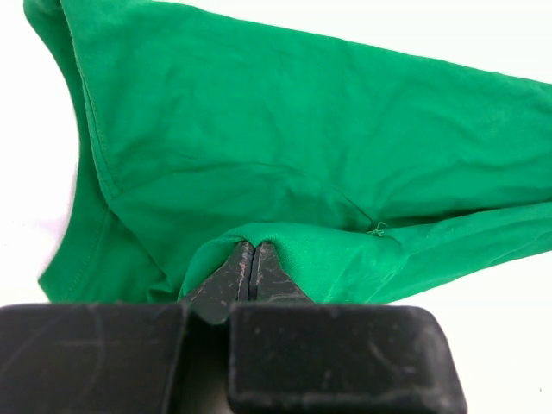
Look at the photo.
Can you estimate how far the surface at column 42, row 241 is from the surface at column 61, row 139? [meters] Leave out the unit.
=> 0.063
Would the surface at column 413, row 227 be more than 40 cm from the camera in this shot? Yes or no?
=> No
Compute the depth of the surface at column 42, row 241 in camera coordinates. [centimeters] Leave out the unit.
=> 20.5
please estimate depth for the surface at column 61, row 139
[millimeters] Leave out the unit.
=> 204
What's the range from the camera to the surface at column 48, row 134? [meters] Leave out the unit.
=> 0.202
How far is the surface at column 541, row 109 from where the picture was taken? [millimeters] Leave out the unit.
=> 360
